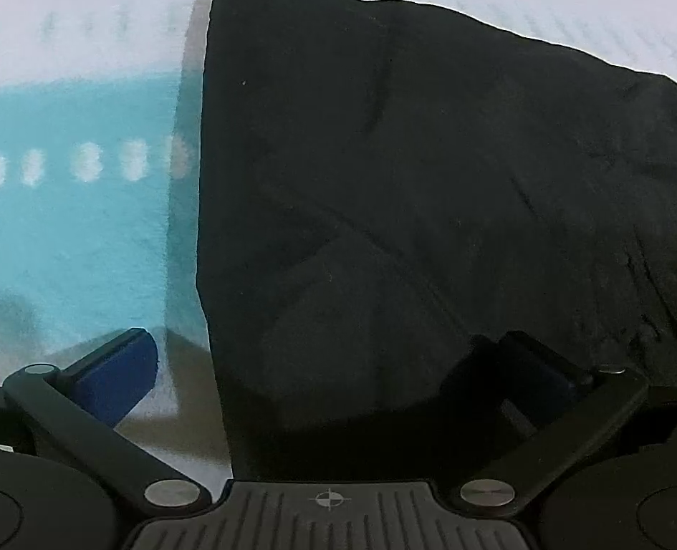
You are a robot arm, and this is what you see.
[request] Quick one: depth of the folded black fabric pants at 478,195?
a) 83.3 centimetres
b) 48.2 centimetres
c) 16.1 centimetres
d) 27.9 centimetres
[reply] c
[request] In this picture, how far from the camera is pixel 617,103?
a) 19.3 centimetres
b) 38.4 centimetres
c) 76.5 centimetres
[reply] a
[request] what depth is pixel 226,451 at
a) 8.6 centimetres
b) 5.6 centimetres
c) 13.4 centimetres
d) 3.6 centimetres
[reply] c
[request] Of pixel 492,152 and pixel 126,49, which lies nearer to the camera?
a) pixel 126,49
b) pixel 492,152
[reply] b
